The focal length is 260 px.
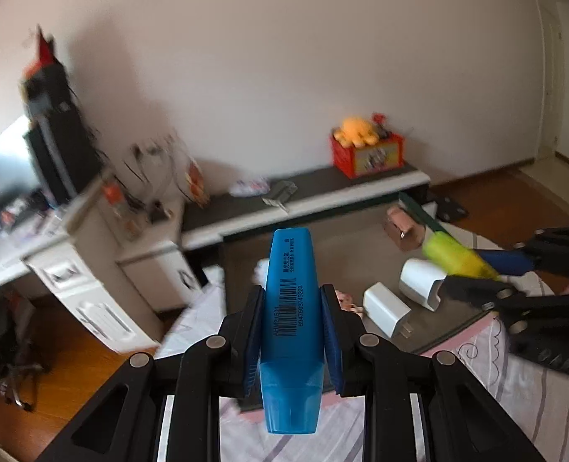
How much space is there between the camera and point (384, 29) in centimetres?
95.2

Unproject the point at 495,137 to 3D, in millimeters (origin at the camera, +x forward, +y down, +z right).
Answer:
(1511, -784, 1778)

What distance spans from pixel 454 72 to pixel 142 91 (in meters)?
1.79

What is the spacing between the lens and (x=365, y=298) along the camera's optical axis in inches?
9.91

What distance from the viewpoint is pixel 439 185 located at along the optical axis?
5.323 feet

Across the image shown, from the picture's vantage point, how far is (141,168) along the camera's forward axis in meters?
1.06

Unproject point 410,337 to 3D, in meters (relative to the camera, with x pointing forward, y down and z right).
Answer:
(0.232, 0.114, 0.133)

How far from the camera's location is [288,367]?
0.08 m

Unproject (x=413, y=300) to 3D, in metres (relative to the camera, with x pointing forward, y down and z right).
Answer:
(0.268, 0.083, 0.151)

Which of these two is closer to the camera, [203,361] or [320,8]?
[203,361]

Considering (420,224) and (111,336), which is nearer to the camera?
(420,224)

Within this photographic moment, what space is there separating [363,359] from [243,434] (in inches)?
7.81

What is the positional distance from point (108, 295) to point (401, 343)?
3.190 feet

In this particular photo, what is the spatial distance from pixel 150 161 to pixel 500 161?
2.73 meters

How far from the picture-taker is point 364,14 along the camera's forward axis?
0.89 m

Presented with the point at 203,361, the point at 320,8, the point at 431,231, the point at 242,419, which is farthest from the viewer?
the point at 320,8

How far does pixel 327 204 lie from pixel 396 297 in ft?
2.66

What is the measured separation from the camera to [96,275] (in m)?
0.73

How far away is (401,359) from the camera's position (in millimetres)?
63

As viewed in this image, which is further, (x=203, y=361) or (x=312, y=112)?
(x=312, y=112)

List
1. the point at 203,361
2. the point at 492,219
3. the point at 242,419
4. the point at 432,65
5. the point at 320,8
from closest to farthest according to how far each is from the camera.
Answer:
the point at 203,361 → the point at 242,419 → the point at 320,8 → the point at 432,65 → the point at 492,219

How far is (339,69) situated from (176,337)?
1256 mm

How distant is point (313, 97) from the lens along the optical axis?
1.10 metres
